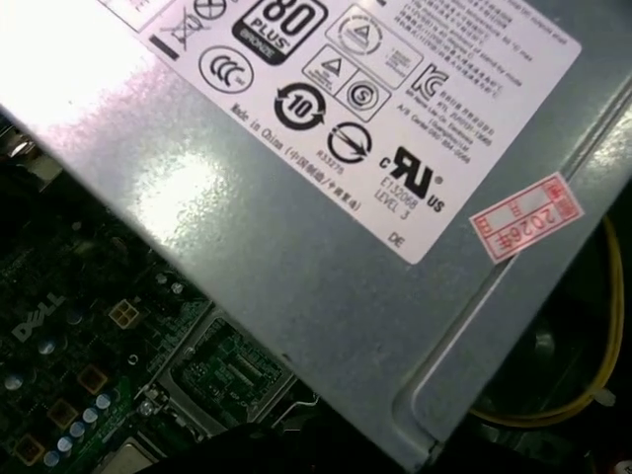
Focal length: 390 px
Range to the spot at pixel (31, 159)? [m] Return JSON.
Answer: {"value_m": 0.160}
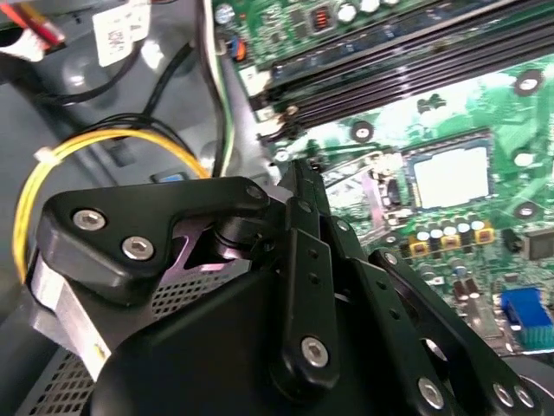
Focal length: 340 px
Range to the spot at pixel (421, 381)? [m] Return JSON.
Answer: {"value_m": 0.068}
